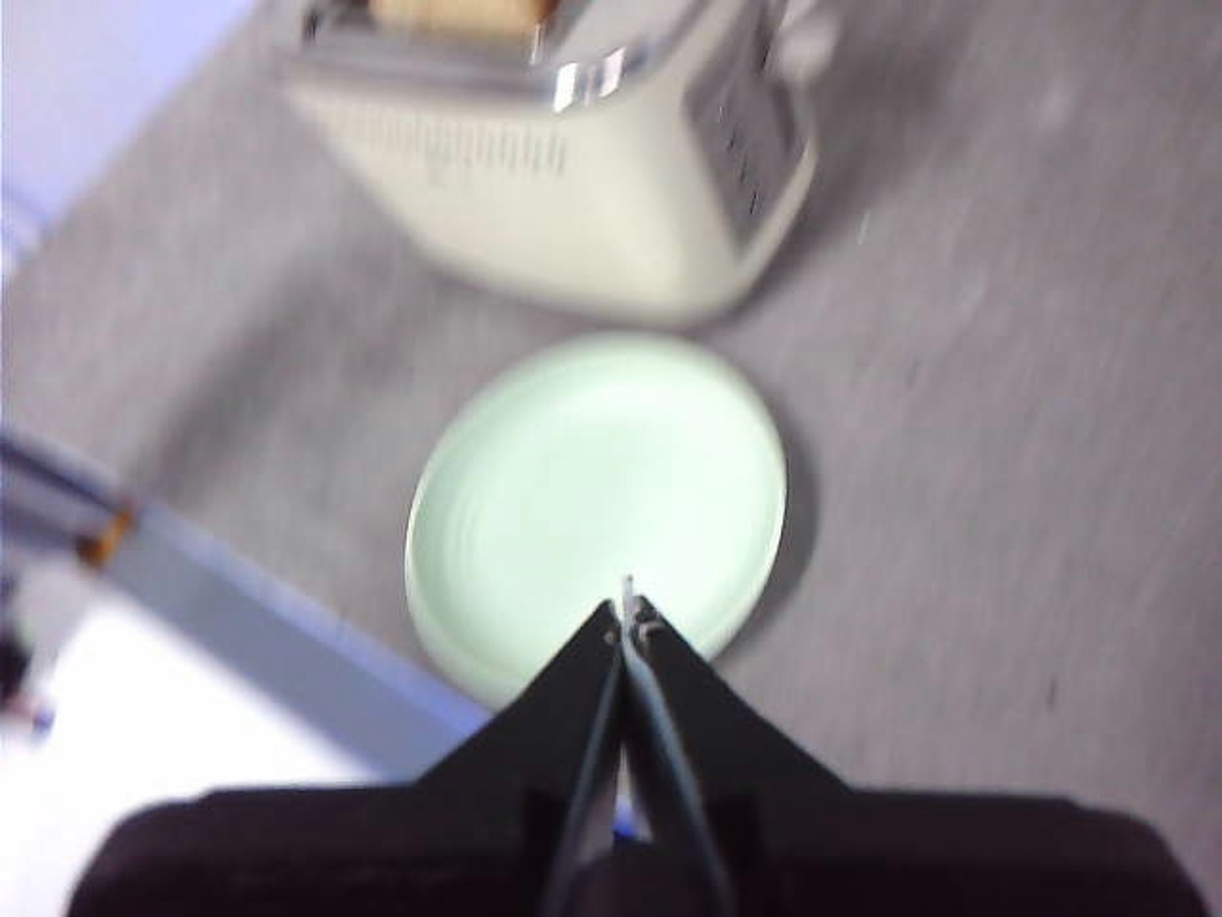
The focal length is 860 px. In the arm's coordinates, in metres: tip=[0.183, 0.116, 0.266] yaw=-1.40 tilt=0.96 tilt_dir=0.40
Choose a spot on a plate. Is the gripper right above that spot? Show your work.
Plate: at (621, 457)
Going straight down, the gripper lands at: (817, 847)
Error right in the image ≈ -0.080 m
Error up in the image ≈ 0.189 m
Image right, in the arm's axes = (cos(yaw), sin(yaw)) = (cos(-1.40), sin(-1.40)) = (0.170, -0.985)
Image up, in the arm's axes = (-sin(yaw), cos(yaw)) = (0.985, 0.170)
Move = error right × image right + error up × image up = -0.080 × (0.170, -0.985) + 0.189 × (0.985, 0.170) = (0.173, 0.111) m
New position = tip + move = (0.183, 0.116) + (0.173, 0.111) = (0.356, 0.227) m
Length of the move = √(0.173² + 0.111²) = 0.206 m
Lined up (within 0.02 m)? 0.206 ≥ 0.02, so no
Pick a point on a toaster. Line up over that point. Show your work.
Toaster: at (608, 163)
Going straight down, the gripper lands at: (817, 847)
Error right in the image ≈ -0.044 m
Error up in the image ≈ 0.247 m
Image right, in the arm's axes = (cos(yaw), sin(yaw)) = (cos(-1.40), sin(-1.40)) = (0.170, -0.985)
Image up, in the arm's axes = (-sin(yaw), cos(yaw)) = (0.985, 0.170)
Move = error right × image right + error up × image up = -0.044 × (0.170, -0.985) + 0.247 × (0.985, 0.170) = (0.236, 0.085) m
New position = tip + move = (0.183, 0.116) + (0.236, 0.085) = (0.419, 0.201) m
Length of the move = √(0.236² + 0.085²) = 0.251 m
Already lined up (within 0.02 m)? 0.251 ≥ 0.02, so no
